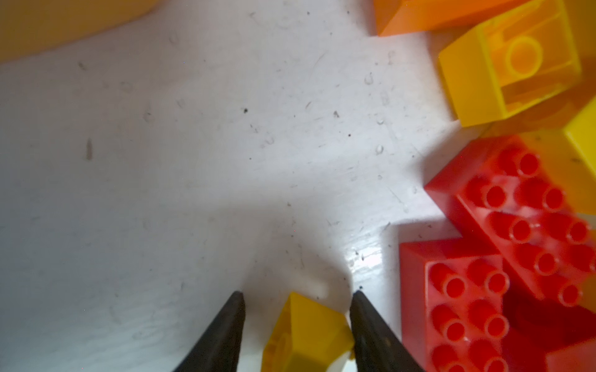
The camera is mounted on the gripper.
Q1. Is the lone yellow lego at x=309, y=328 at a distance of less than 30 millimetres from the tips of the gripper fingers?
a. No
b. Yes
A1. b.

